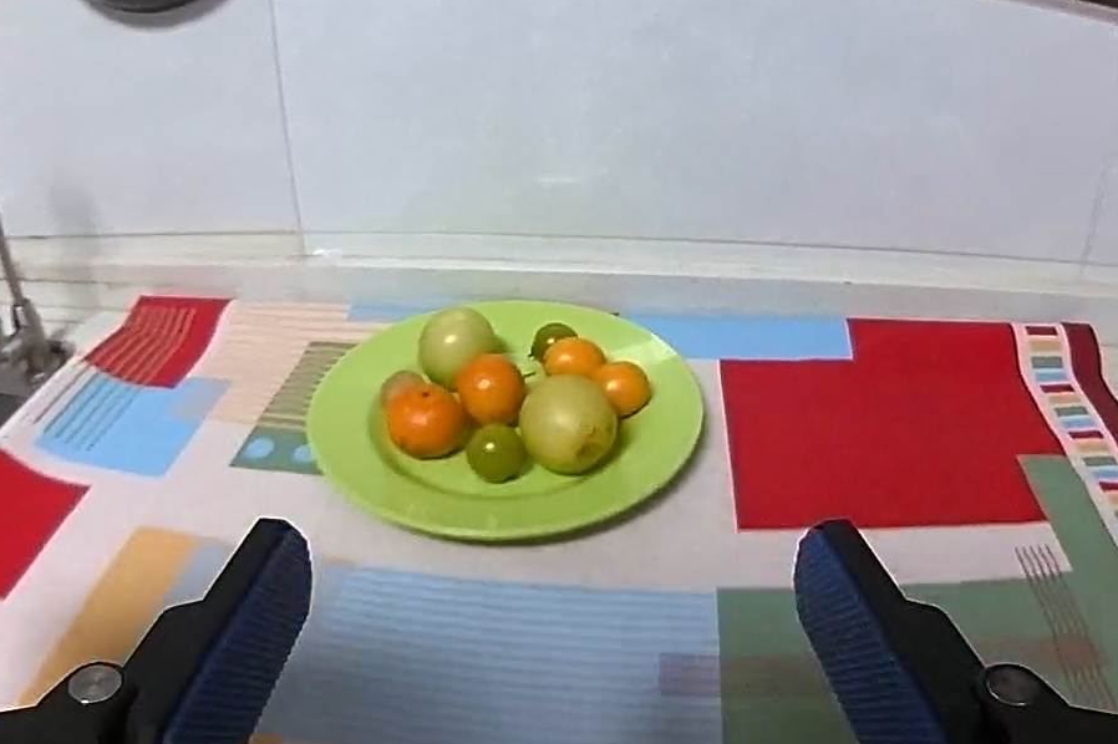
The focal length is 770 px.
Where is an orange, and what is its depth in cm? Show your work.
Location: (427, 422)
Edges: (388, 430), (463, 413)
Size in the image = √((463 − 388)² + (430 − 413)²) = 77 px
True size ≈ 4.1 cm
Depth = focal length × true size ÷ size in the image = 770 × 4.1 ÷ 77 = 41.0 cm
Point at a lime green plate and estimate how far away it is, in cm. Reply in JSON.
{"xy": [427, 494], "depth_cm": 36.9}
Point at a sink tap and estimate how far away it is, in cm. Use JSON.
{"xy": [26, 342], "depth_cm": 49.1}
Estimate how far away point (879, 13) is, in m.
0.421
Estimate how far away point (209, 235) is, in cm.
55.0
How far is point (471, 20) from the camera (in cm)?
45.4
